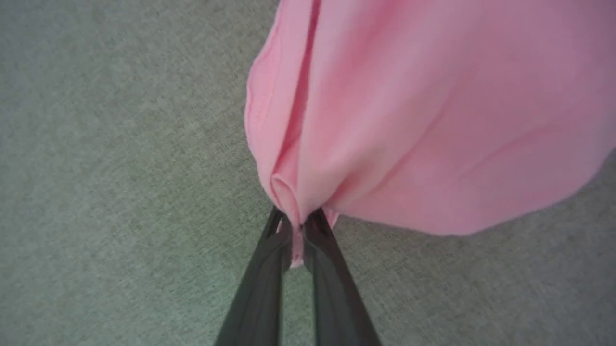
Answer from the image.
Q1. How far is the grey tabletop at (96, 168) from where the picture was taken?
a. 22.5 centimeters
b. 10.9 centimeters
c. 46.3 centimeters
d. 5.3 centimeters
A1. b

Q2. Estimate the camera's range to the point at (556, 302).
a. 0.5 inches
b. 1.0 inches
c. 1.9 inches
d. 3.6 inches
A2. d

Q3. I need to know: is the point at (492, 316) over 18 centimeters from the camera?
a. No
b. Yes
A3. a

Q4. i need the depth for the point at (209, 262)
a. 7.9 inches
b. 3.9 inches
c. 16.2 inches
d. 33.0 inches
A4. b

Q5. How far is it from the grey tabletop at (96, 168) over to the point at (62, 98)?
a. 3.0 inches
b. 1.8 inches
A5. b

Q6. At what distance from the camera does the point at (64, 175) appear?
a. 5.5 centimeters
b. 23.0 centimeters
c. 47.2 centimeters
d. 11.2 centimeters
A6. d

